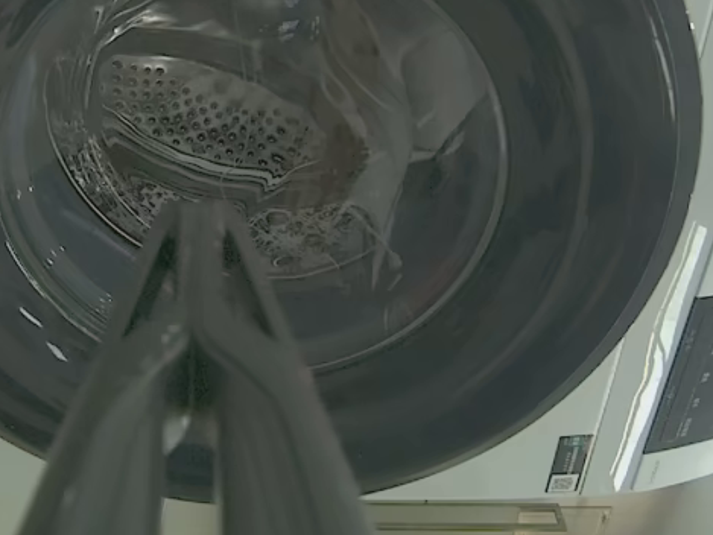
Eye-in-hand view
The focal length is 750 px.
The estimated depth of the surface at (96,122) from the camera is 0.429 meters.
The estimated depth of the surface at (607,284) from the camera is 0.457 meters.
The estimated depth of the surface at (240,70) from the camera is 0.425 meters.
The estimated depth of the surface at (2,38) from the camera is 0.360 meters.
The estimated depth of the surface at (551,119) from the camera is 0.403 meters.
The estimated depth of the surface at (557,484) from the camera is 0.609 meters.
